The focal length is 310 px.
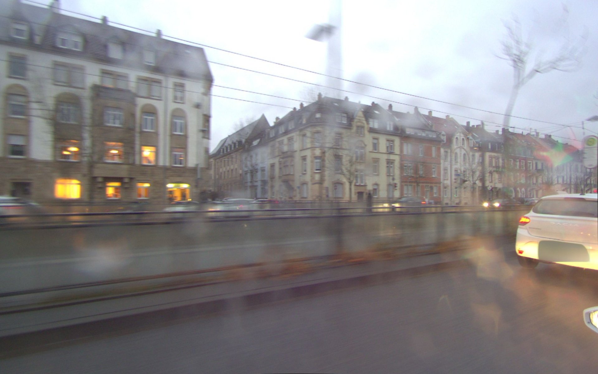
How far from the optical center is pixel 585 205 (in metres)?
4.84

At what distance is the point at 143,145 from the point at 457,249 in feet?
127

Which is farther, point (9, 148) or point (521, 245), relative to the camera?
point (9, 148)

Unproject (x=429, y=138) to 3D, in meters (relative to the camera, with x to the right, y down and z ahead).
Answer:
(23.99, -9.03, 57.17)

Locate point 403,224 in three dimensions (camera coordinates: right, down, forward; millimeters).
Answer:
(2116, 700, 6349)

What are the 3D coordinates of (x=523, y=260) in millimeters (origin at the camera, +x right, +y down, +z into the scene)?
(3825, 1178, 5272)

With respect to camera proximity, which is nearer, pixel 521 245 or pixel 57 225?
pixel 521 245

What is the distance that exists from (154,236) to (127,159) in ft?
104

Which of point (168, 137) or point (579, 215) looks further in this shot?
point (168, 137)

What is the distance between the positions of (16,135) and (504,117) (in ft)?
122

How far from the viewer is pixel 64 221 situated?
1286 cm

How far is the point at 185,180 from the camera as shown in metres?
35.0

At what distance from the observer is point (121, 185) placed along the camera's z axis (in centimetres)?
3186

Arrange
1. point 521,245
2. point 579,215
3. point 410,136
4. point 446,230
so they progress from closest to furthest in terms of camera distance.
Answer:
point 579,215 → point 521,245 → point 446,230 → point 410,136

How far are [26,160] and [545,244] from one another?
37.3 m

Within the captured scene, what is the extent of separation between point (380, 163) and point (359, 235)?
153 feet

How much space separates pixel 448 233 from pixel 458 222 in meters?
0.59

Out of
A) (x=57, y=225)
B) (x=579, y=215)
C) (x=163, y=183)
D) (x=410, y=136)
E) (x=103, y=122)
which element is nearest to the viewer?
(x=579, y=215)

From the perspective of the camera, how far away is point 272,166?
56926 mm

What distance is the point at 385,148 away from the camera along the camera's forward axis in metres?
51.0

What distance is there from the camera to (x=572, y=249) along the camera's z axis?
15.8 ft

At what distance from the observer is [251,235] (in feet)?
15.9

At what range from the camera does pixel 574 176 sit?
4.98 metres
